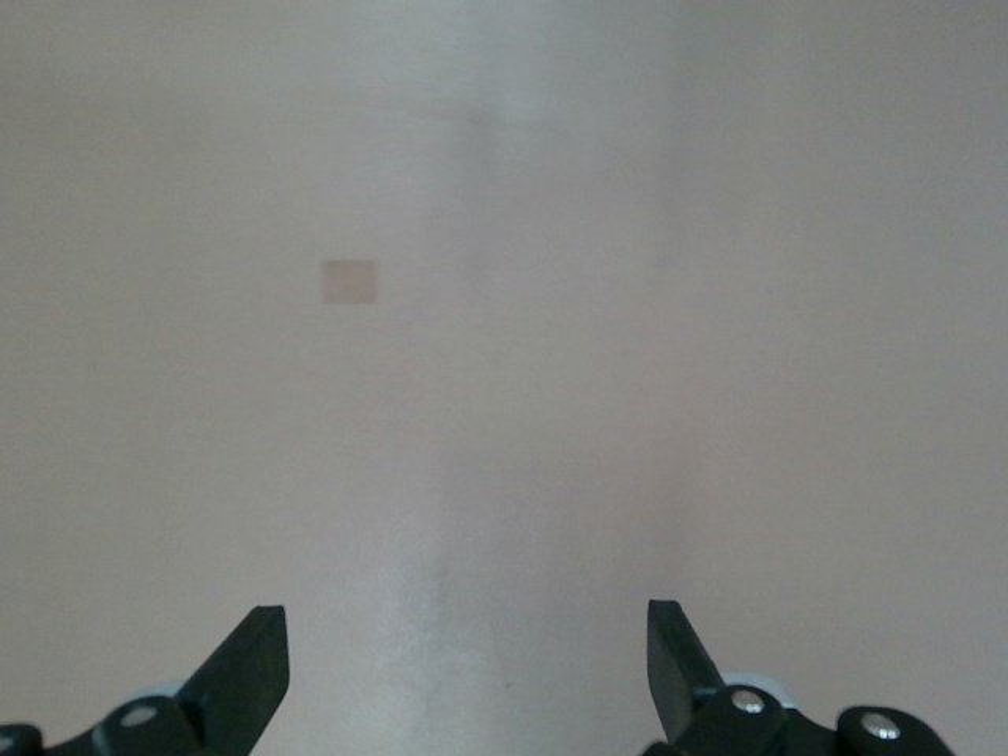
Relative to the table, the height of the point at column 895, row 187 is 0.000 metres.
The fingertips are 0.180 metres off the table.
